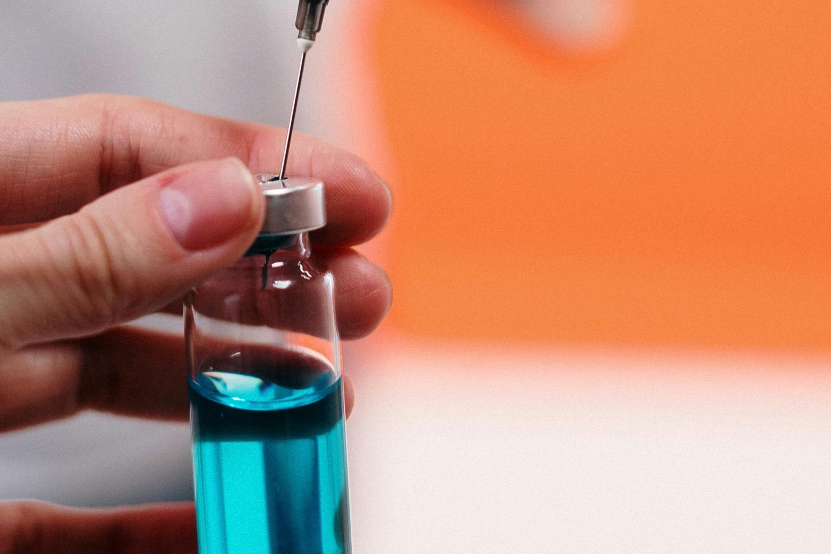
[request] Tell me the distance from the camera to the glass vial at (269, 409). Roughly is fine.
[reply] About 237 mm
